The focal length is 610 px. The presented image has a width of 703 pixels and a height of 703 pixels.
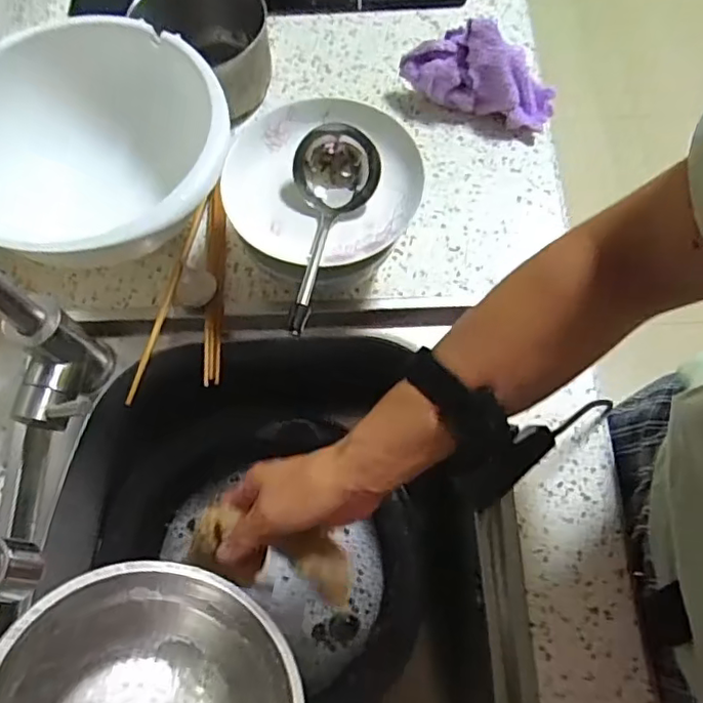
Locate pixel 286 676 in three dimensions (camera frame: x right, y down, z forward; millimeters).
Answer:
(-40, 200, 376)

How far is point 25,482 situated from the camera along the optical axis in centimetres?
53.6

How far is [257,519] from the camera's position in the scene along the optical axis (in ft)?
1.296

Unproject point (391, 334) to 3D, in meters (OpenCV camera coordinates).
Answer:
(0.038, -0.016, 0.581)

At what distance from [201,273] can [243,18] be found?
293mm

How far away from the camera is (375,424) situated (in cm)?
38.9

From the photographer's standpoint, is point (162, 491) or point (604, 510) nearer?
point (604, 510)

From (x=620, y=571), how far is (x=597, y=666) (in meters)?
0.073

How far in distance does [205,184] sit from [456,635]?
0.504 meters

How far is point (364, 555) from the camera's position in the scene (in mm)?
661

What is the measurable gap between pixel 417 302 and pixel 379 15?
0.372 metres

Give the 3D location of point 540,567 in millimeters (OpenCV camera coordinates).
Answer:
(151, 172, 489)

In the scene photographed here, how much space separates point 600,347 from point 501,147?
1.097ft

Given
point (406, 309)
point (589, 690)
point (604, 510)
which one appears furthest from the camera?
point (406, 309)

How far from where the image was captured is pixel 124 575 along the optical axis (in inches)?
15.32

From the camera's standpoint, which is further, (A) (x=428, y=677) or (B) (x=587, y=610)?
(A) (x=428, y=677)

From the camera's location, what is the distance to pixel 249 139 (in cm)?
53.8

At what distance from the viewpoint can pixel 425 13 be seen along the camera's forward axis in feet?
2.331

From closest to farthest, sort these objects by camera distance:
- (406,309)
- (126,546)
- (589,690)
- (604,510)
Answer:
(589,690) < (604,510) < (406,309) < (126,546)

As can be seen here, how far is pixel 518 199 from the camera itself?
2.031 feet

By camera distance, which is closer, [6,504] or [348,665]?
[6,504]

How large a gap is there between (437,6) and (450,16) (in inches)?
0.85

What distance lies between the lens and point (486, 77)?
618mm
